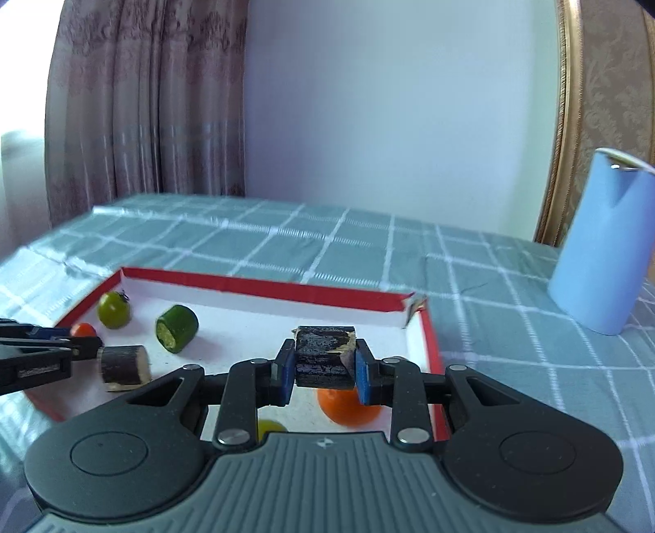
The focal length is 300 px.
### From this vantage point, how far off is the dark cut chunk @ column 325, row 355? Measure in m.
0.123 metres

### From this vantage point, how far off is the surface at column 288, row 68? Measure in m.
1.026 metres

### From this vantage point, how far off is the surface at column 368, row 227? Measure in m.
0.531 metres

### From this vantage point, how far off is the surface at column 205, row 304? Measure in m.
0.293 metres

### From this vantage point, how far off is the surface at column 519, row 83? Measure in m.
0.678 metres

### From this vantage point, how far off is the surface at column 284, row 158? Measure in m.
1.212 metres

